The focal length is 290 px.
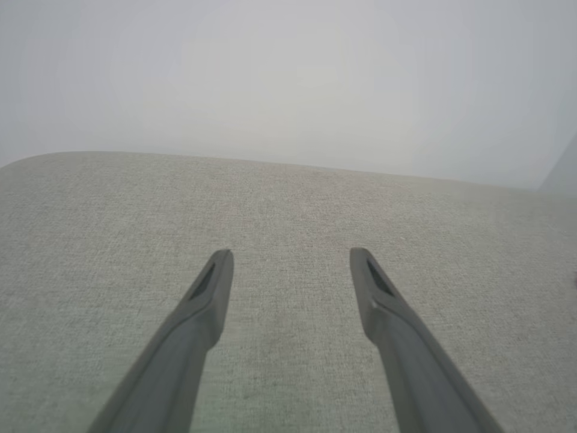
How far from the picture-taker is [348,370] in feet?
0.563

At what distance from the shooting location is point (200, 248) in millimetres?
247

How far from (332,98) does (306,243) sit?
37.9 cm

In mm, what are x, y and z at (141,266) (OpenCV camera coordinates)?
(-113, 39, 227)

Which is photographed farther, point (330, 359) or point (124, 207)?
point (124, 207)

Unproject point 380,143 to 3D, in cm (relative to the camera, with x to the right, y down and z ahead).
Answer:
(19.1, -15.1, 60.1)

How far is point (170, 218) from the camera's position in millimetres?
280

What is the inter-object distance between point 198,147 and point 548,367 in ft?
1.935

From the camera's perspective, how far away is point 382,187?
36.8 cm

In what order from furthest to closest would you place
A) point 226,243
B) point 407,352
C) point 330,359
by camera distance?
point 226,243 → point 330,359 → point 407,352

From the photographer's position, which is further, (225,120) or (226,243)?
(225,120)

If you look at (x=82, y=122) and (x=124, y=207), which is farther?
(x=82, y=122)

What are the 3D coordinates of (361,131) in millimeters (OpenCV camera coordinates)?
(146, -170, 584)

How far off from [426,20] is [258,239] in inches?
19.06

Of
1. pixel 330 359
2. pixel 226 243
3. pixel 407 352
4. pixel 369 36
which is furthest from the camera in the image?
pixel 369 36

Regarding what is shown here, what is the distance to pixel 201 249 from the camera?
24.5cm

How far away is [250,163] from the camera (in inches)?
15.44

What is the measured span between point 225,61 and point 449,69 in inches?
15.80

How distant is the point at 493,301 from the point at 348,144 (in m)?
0.434

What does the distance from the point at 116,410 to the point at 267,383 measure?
0.125 m

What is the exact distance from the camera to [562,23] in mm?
489

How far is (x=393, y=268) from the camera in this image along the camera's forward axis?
0.244 meters

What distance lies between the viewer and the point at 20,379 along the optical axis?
0.155 metres
